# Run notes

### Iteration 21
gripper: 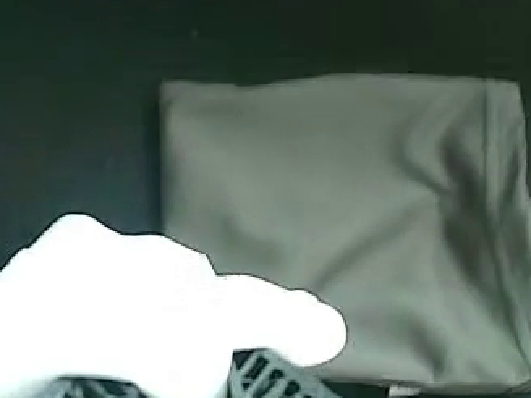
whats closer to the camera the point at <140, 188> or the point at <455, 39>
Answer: The point at <140, 188>.
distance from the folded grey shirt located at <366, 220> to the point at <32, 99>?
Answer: ~6.6 inches.

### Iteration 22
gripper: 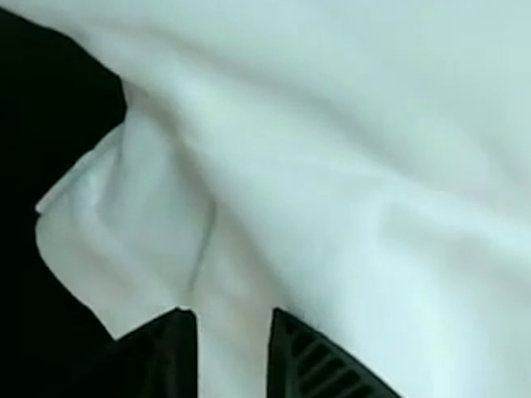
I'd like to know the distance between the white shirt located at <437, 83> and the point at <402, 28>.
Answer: ~0.4 inches.
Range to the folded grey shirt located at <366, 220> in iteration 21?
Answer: ~13.2 inches.
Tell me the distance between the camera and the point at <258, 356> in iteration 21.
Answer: ~4.7 inches.
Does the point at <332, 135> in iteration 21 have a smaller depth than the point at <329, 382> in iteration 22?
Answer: No.
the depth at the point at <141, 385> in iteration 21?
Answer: ~4.4 inches.
